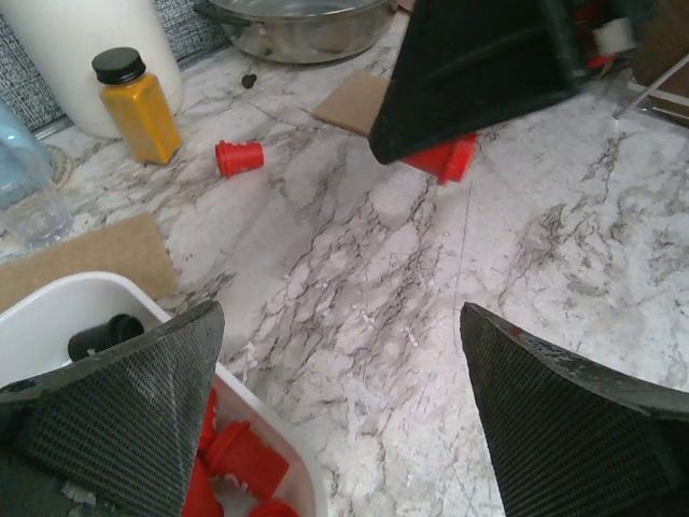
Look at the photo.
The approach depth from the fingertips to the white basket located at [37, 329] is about sixty-three millimetres.
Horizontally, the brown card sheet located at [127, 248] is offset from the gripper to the left.
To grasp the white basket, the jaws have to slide left.
